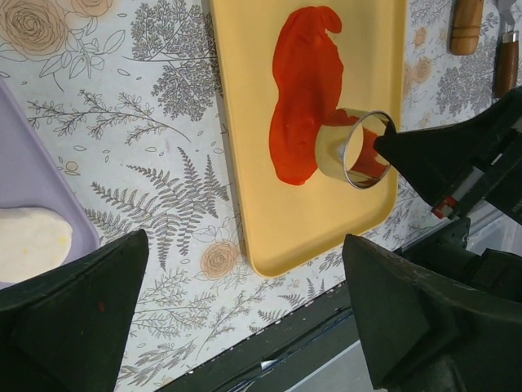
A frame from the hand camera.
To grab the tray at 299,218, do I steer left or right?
right
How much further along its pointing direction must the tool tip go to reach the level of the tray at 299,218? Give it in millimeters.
148 millimetres
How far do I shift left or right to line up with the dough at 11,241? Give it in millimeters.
left: 161 millimetres
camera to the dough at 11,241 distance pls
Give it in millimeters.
237 millimetres
